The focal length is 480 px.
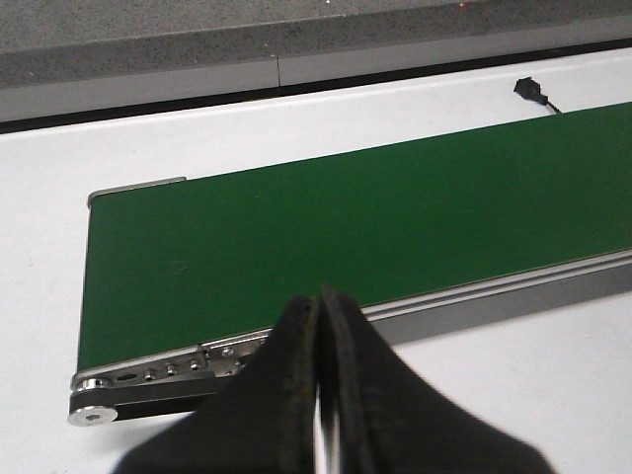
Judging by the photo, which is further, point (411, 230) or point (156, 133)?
point (156, 133)

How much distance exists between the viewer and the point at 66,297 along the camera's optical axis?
41.4 cm

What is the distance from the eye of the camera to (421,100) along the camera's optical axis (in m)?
0.58

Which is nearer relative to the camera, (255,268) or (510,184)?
(255,268)

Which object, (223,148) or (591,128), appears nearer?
(591,128)

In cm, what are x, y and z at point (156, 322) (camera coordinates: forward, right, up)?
(32.4, -10.7, -7.1)

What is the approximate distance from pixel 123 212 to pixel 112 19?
25.5 cm

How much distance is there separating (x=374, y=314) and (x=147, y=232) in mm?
183

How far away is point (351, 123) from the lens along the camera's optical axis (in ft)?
1.83

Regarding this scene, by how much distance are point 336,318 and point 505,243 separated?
0.29 m

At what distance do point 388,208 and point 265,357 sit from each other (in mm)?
309

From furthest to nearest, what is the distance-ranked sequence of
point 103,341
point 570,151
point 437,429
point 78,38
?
1. point 78,38
2. point 570,151
3. point 103,341
4. point 437,429

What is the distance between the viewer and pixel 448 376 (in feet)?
1.22

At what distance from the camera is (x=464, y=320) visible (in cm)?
37.8

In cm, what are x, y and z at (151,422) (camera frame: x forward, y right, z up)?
(34.9, -11.8, -14.8)

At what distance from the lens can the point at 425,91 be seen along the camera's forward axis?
1.948 ft

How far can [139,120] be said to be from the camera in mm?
564

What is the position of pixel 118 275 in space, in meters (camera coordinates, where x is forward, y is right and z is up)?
(0.348, -0.142, -0.043)

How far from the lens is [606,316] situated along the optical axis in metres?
0.40

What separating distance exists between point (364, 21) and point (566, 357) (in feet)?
1.26

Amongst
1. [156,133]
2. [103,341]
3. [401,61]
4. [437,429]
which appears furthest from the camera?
[401,61]

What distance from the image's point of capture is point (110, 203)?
1.282ft

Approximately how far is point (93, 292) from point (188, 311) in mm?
70
